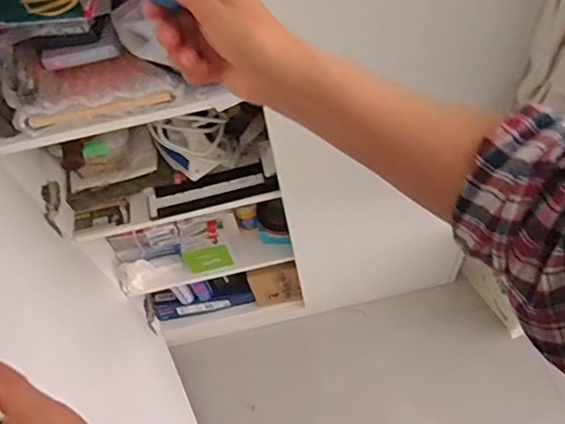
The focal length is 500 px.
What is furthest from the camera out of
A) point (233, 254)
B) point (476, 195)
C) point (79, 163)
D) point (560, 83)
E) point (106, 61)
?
point (233, 254)

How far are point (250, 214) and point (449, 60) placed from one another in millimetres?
578

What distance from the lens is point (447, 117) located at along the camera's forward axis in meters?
0.33

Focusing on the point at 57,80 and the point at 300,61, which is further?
the point at 57,80

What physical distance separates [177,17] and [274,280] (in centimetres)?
105.9

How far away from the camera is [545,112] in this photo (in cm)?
31.6

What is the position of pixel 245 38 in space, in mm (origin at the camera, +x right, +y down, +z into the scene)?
(-24, -112, 323)

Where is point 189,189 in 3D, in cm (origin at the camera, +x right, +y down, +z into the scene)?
(-19.0, -4.6, 103.3)

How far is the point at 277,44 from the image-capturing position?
1.059 feet

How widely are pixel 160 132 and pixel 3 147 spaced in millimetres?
280

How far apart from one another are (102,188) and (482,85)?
2.473 ft

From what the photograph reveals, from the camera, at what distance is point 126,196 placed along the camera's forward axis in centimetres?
102.7

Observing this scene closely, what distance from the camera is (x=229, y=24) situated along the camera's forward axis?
324mm

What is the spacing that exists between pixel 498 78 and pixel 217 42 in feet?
2.32

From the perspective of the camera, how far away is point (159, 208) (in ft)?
3.31

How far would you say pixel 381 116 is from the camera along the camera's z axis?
32.8cm

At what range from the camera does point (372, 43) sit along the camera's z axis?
3.166ft

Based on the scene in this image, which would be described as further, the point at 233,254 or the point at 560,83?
the point at 233,254

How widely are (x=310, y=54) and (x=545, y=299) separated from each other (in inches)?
8.29

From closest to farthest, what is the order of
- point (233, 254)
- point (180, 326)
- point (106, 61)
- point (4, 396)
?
point (4, 396) → point (106, 61) → point (233, 254) → point (180, 326)

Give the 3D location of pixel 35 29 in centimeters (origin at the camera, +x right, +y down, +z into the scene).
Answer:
(-34.9, -25.8, 71.3)

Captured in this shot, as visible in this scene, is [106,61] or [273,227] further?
[273,227]

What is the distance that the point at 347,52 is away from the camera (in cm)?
98.6
